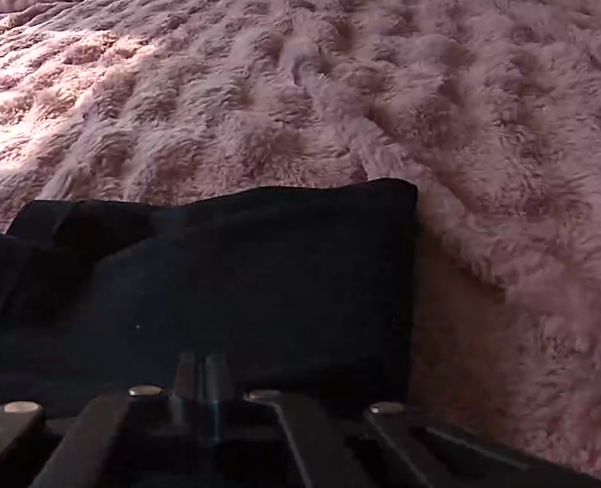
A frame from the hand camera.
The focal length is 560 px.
The cover at x=513, y=101 is more remote from the camera than pixel x=382, y=392 by 21.8 cm.
Depth-wise, of pixel x=525, y=281 and pixel x=48, y=20, the nearer is pixel x=525, y=281.
Checking pixel x=338, y=84 against pixel x=478, y=305, the farther from the camera turns out to be pixel x=338, y=84.
The segment joining the cover at x=513, y=101 and pixel x=491, y=354 has a length of 24.0 cm.
Of pixel x=367, y=81 and pixel x=491, y=354, the one farther from the camera is pixel x=367, y=81.
Pixel x=525, y=281 and pixel x=338, y=84 sit about 25.3 cm from each other.
